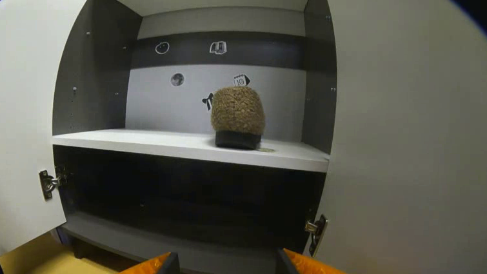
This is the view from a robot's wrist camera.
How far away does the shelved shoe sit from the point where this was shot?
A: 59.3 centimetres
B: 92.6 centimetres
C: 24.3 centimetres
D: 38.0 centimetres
C
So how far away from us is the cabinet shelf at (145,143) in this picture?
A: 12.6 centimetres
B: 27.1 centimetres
B
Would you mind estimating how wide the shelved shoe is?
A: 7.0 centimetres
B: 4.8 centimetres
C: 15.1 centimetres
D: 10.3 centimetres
A
